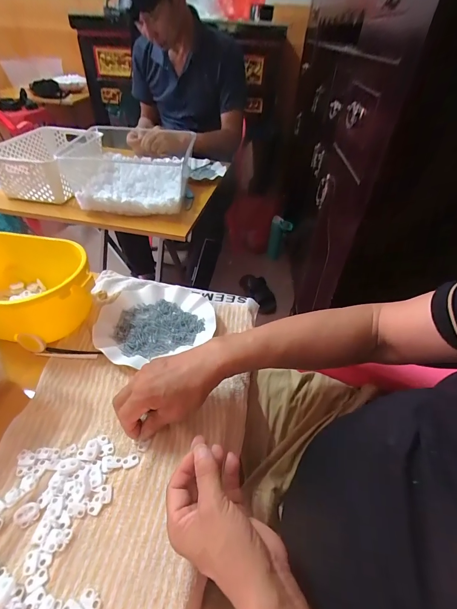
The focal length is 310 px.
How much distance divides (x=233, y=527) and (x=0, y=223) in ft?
4.818

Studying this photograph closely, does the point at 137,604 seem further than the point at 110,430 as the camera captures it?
No

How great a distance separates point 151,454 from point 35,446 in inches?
5.45

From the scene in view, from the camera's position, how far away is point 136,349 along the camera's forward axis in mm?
461

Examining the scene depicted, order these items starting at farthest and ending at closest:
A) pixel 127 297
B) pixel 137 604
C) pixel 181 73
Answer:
pixel 181 73 → pixel 127 297 → pixel 137 604

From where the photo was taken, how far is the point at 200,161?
1.153 metres

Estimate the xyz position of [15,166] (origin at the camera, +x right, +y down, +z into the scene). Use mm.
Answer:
(-527, -335, 776)

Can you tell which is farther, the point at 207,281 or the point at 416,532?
the point at 207,281

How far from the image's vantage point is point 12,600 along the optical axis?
24.5 cm

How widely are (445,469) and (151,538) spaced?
0.272 m

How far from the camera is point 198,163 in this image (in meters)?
1.154

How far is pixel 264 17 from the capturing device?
137.7cm

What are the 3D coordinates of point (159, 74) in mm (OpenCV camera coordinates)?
(-272, -883, 1254)

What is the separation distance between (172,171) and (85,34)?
1.035 meters

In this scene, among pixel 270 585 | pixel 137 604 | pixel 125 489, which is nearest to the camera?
pixel 270 585

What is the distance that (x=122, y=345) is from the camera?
461 mm

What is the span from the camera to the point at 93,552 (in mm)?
279

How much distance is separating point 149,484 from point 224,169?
1027 millimetres

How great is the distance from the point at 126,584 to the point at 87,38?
6.241ft

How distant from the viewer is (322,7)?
1470mm

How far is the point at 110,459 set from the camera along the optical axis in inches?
13.53

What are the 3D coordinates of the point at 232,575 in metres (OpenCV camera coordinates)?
(0.002, 0.205, 0.220)

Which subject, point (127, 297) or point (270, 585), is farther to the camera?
point (127, 297)
